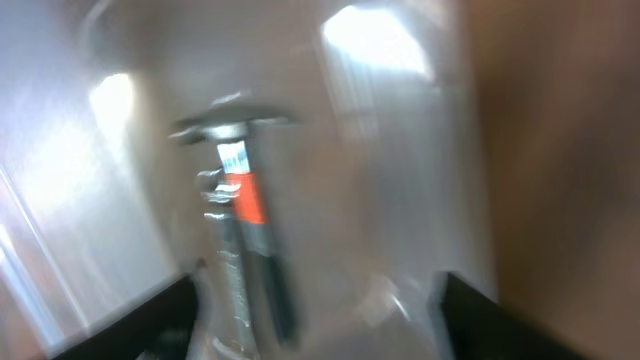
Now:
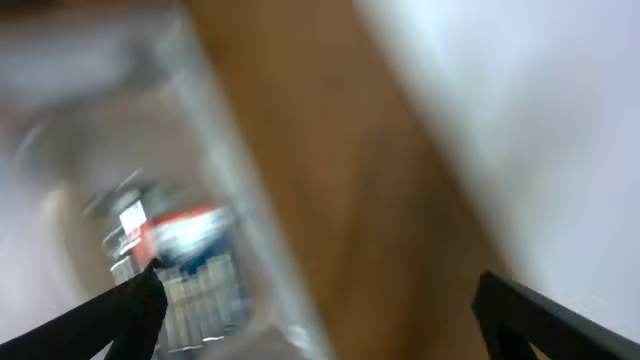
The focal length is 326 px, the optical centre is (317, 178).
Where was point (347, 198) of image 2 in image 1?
[531, 166]
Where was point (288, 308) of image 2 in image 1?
[414, 295]
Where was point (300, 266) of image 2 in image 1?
[442, 247]
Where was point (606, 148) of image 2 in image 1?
out of view
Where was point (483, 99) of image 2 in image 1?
out of view
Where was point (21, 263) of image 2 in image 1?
[101, 186]
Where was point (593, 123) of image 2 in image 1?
out of view
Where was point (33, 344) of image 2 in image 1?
on the gripper
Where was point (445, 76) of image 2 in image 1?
out of view
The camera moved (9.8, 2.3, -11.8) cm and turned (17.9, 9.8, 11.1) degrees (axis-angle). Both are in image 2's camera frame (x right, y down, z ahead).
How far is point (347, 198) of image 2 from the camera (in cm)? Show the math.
In image 1: (531, 166)
Lens distortion: small
With the camera's turn undone = (531, 166) rotated by (-17.9, -9.8, -11.1) degrees = (465, 232)
Disparity in x = 465 - 347 = 118 px
Pixels from centre = 465 - 317 = 148 px
Depth = (focal length * move right - pixels from centre * move ahead) / disparity = (326 * 9.8 - 148 * (-11.8)) / 118 = (3194.8 - (-1746.4)) / 118 = 4941.2 / 118 = 41.9 cm
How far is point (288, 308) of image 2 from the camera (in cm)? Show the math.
In image 1: (414, 295)
Lens distortion: small
With the camera's turn undone = (414, 295) rotated by (-17.9, -9.8, -11.1) degrees = (400, 400)
Disparity in x = 400 - 288 = 112 px
Pixels from centre = 400 - 317 = 83 px
Depth = (focal length * move right - pixels from centre * move ahead) / disparity = (326 * 9.8 - 83 * (-11.8)) / 112 = (3194.8 - (-979.4)) / 112 = 4174.2 / 112 = 37.3 cm
